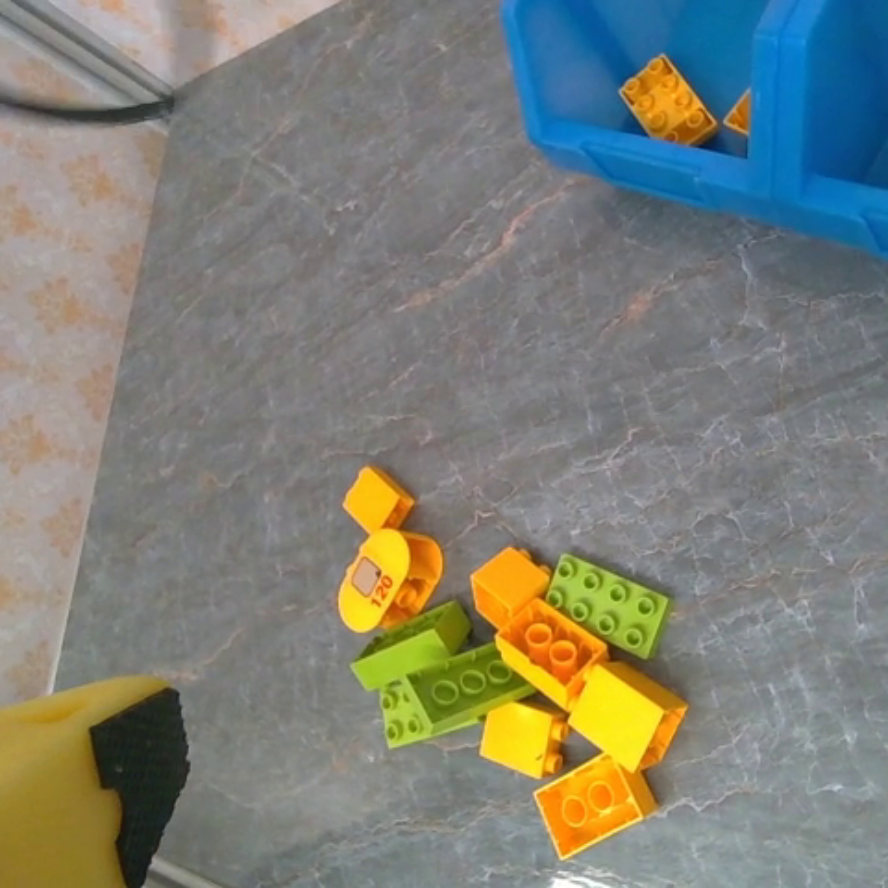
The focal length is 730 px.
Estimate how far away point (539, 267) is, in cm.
44.7
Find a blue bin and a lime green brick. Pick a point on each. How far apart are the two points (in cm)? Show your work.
Blue bin: pixel (848, 78), depth: about 29.8 cm
Lime green brick: pixel (431, 637), depth: about 38.3 cm
Offset in the image plane: about 31.5 cm
Depth offset = 38.3 - 29.8 = 8.5 cm
Total distance = sqrt(offset in the image plane^2 + depth offset^2) = sqrt(31.5^2 + 8.5^2) = 32.6 cm
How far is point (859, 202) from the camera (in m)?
0.294
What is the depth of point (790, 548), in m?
0.331
